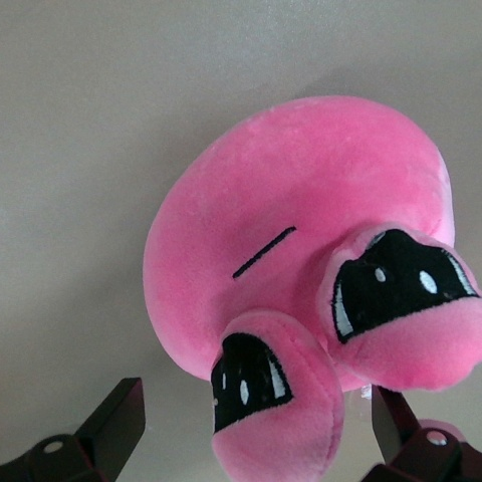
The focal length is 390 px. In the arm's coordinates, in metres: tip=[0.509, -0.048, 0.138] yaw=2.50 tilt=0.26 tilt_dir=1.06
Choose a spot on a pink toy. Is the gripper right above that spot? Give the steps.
Pink toy: at (306, 278)
Where the gripper would land: (257, 384)
Gap right in the image ≈ 0.020 m
Gap up in the image ≈ 0.046 m
Image right, in the arm's axes = (cos(yaw), sin(yaw)) = (cos(2.50), sin(2.50)) = (-0.801, 0.598)
Image up, in the arm's axes = (-sin(yaw), cos(yaw)) = (-0.598, -0.801)
Move = gap right × image right + gap up × image up = 0.020 × (-0.801, 0.598) + 0.046 × (-0.598, -0.801) = (-0.044, -0.025) m
Goal = tip + move = (0.509, -0.048) + (-0.044, -0.025) = (0.465, -0.073) m
Distance to move = √((-0.044)² + (-0.025)²) = 0.051 m
Lined up (within 0.02 m)? 0.051 ≥ 0.02, so no
